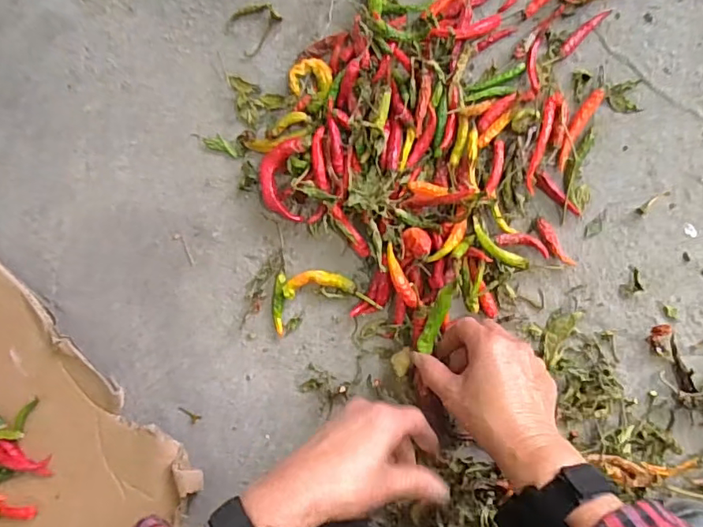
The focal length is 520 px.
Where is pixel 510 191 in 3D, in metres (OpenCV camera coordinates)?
(0.149, -0.067, 0.482)

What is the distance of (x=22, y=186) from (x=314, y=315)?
13.67 inches

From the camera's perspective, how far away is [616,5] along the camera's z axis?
18.89 inches

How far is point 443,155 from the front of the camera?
19.40 inches

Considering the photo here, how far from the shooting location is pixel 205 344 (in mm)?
536

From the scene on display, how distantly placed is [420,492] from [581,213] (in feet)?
0.951

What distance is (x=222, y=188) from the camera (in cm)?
53.2

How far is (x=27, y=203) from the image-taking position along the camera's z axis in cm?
55.5

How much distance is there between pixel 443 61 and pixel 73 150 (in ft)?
1.296

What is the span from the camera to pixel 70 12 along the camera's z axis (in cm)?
55.3

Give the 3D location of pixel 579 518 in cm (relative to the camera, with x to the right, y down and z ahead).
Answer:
(14.0, 15.6, 31.6)

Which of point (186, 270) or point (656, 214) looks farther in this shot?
point (186, 270)

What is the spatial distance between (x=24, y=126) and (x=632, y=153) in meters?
0.620

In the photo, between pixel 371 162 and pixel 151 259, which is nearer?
pixel 371 162

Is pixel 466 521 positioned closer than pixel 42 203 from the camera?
Yes

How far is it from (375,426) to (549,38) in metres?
0.385

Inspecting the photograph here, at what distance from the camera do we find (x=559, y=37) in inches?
18.99

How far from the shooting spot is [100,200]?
54.9 cm

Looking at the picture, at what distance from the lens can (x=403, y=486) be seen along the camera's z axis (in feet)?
1.241

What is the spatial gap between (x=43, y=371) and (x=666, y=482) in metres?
0.612

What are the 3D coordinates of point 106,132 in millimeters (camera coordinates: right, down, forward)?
(-262, -140, 550)
